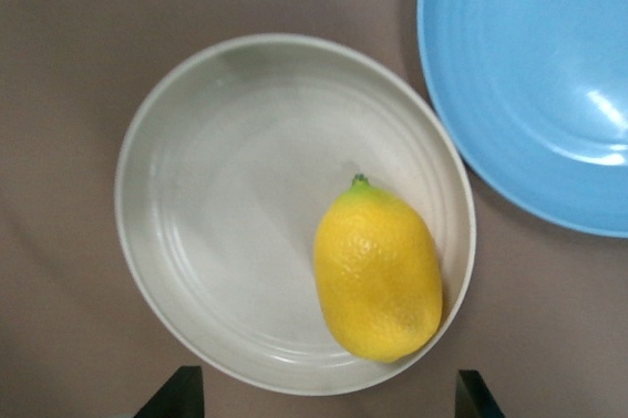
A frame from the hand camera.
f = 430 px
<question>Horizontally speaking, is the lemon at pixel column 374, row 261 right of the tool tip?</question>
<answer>yep</answer>
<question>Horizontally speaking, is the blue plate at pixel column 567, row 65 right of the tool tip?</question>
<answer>yep</answer>
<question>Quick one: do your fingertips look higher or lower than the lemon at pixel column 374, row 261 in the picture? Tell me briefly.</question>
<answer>The fingertips are lower in the picture.</answer>
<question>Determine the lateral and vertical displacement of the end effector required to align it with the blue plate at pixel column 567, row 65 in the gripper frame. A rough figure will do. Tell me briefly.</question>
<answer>Shift 11 cm to the right and 13 cm up.</answer>
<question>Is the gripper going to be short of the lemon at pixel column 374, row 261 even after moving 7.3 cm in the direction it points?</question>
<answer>nope</answer>
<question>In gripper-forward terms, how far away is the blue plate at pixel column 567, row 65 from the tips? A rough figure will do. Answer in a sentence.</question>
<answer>The forward distance from the fingertips along the tool axis to the blue plate at pixel column 567, row 65 is 4 cm.</answer>
